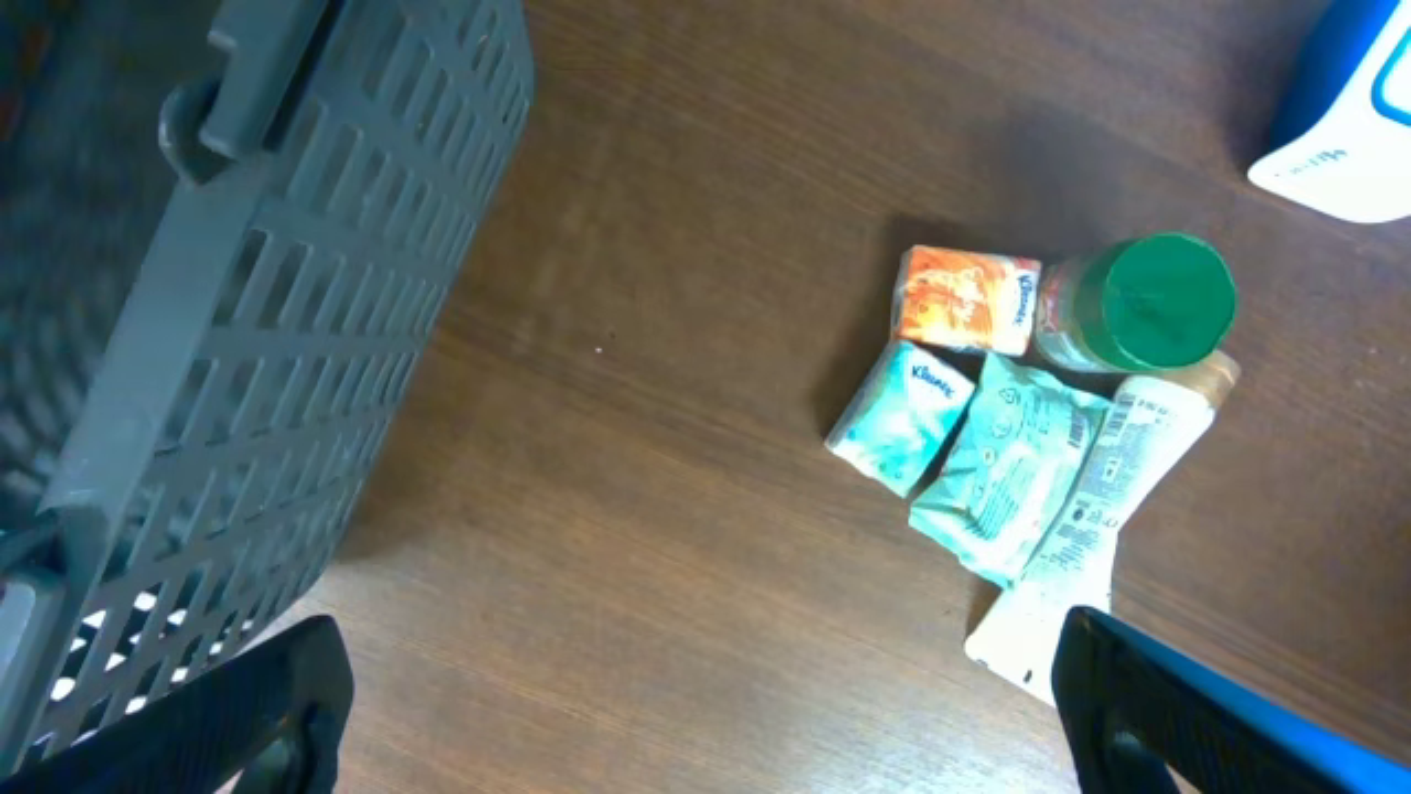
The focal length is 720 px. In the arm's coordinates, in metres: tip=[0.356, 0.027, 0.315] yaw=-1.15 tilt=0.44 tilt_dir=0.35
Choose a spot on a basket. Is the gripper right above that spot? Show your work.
Basket: pixel (245, 331)
Going straight down, the gripper lands at: (689, 449)
Error right in the image ≈ -0.124 m
Error up in the image ≈ 0.050 m
Image right, in the arm's axes = (cos(yaw), sin(yaw)) = (cos(-1.15), sin(-1.15)) = (0.408, -0.913)
Image up, in the arm's axes = (-sin(yaw), cos(yaw)) = (0.913, 0.408)
Move = error right × image right + error up × image up = -0.124 × (0.408, -0.913) + 0.050 × (0.913, 0.408) = (-0.005, 0.134) m
New position = tip + move = (0.356, 0.027) + (-0.005, 0.134) = (0.351, 0.161) m
Length of the move = √((-0.005)² + 0.134²) = 0.134 m
Lined up (within 0.02 m)? 0.134 ≥ 0.02, so no
